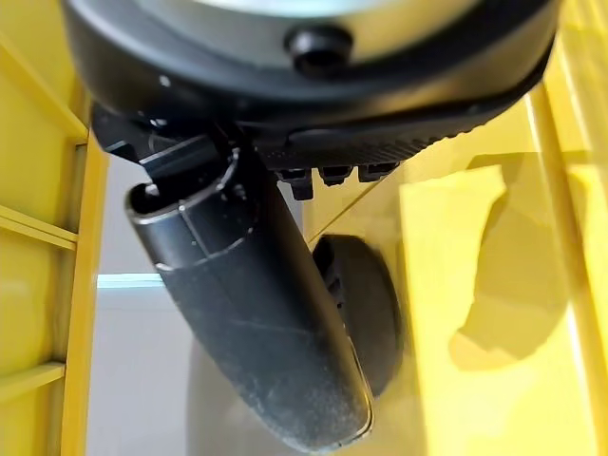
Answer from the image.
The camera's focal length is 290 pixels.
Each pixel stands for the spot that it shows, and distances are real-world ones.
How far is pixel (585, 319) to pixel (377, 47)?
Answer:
About 13 cm
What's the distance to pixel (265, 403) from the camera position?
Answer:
About 8 cm
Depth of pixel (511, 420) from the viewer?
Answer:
About 14 cm
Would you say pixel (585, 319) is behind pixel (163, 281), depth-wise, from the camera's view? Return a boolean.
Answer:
True
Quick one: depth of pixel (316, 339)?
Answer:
About 7 cm
